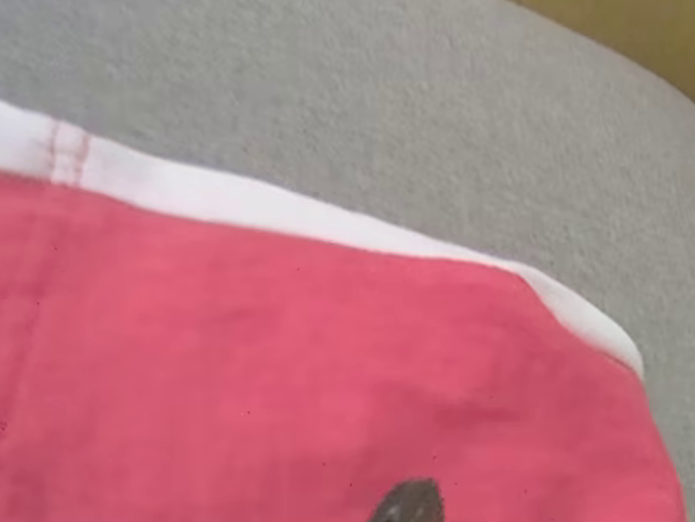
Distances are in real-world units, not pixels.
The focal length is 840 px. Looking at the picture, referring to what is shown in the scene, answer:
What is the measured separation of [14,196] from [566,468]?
14.0cm

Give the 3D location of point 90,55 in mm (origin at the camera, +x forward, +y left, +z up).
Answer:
(257, 63, 51)

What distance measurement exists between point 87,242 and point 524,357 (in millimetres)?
105

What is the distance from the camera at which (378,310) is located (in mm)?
222

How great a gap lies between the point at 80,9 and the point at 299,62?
5.8 cm

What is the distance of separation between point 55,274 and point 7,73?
0.205 feet

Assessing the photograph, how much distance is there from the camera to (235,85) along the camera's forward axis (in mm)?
268

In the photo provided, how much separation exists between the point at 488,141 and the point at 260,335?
0.122m

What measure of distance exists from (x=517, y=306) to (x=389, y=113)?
3.28 inches

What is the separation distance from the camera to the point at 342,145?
266 millimetres

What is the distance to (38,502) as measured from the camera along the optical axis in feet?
0.574

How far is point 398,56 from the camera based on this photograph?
1.012ft

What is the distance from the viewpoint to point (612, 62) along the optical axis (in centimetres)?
37.1

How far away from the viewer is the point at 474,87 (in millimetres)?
314

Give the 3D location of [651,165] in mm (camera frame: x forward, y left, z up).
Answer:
(324, -117, 40)

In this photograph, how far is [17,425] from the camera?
0.182m

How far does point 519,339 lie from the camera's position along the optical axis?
0.226 meters

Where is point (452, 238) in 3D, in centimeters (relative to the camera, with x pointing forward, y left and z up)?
(25.5, -3.1, 0.7)
